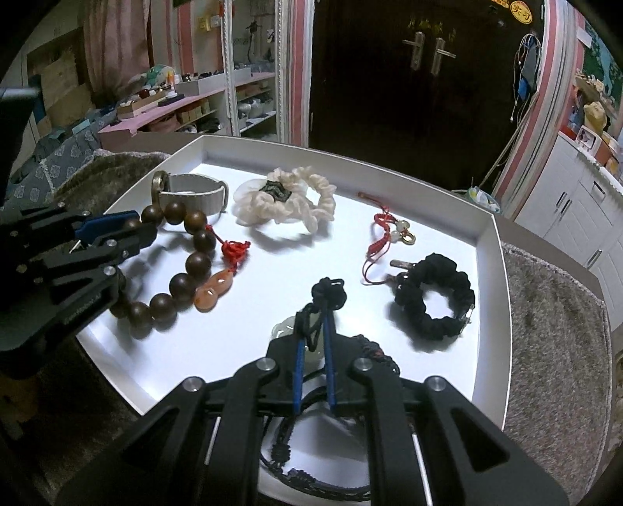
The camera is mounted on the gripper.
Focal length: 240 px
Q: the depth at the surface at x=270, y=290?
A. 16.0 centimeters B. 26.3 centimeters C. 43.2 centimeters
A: A. 16.0 centimeters
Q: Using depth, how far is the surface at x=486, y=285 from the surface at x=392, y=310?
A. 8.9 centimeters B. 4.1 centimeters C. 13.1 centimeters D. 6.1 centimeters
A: A. 8.9 centimeters
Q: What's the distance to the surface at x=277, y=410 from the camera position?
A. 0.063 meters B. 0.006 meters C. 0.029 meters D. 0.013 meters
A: A. 0.063 meters
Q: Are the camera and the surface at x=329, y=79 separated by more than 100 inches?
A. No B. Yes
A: A. No
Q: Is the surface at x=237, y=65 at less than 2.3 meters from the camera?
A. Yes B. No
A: A. Yes
